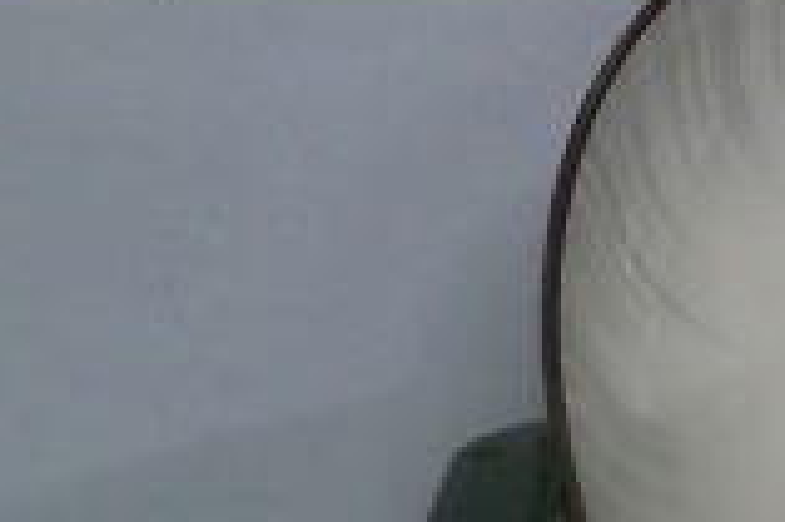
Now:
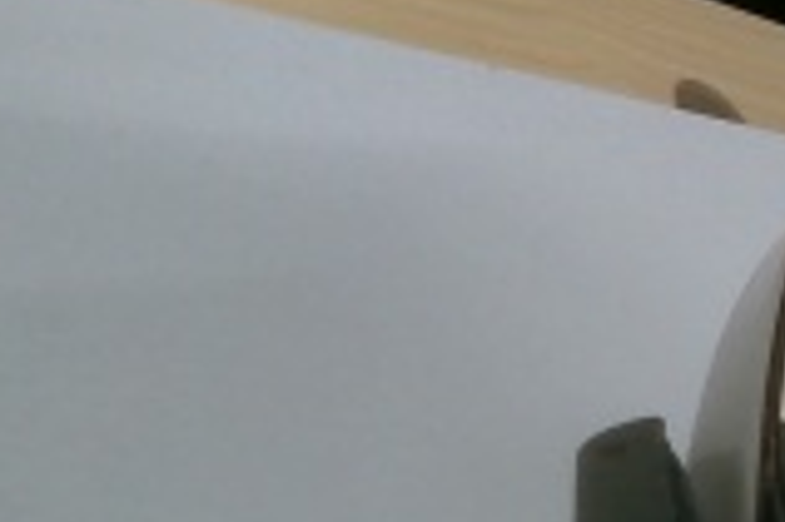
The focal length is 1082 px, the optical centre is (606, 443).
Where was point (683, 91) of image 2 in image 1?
out of view
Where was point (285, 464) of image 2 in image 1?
out of view
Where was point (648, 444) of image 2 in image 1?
on the gripper
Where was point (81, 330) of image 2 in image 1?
out of view
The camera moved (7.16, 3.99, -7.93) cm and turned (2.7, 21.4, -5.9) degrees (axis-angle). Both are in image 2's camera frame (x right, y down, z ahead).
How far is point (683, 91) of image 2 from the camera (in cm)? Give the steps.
Same point in image 1: out of view, so can't triangulate
Depth ≈ 47.0 cm
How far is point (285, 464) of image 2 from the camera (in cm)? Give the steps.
Same point in image 1: out of view, so can't triangulate
Depth ≈ 22.7 cm
